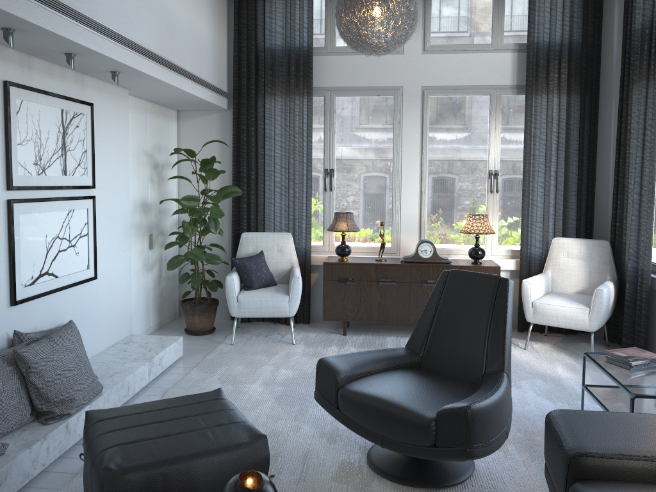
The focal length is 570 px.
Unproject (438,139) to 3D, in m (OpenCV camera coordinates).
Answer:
(0.96, -0.73, 4.92)

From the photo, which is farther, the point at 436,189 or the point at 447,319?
the point at 436,189

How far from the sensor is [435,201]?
16.3 ft

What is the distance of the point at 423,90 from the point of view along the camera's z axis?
4.88m

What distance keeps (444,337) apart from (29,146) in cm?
229

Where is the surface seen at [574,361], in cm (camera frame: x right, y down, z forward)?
(175, 98, 402)

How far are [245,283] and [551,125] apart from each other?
2803 millimetres

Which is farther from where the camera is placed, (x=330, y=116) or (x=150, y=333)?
(x=330, y=116)

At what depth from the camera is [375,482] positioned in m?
2.37

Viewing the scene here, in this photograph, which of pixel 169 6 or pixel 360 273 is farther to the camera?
pixel 360 273

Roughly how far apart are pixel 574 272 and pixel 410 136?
68.5 inches

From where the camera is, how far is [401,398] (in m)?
2.34

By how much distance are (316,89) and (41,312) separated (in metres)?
2.94

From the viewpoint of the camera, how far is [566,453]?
72.2 inches

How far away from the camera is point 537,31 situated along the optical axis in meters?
4.63

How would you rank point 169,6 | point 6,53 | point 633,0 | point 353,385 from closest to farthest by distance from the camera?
point 353,385 → point 6,53 → point 169,6 → point 633,0

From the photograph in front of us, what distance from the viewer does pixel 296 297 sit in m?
4.36

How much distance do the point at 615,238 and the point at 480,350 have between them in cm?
248

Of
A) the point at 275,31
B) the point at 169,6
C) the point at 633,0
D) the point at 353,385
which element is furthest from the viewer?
the point at 275,31

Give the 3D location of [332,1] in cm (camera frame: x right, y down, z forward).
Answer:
(4, -192, 491)

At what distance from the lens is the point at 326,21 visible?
4.93m

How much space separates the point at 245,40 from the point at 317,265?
206 cm

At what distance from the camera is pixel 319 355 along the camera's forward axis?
13.4 ft
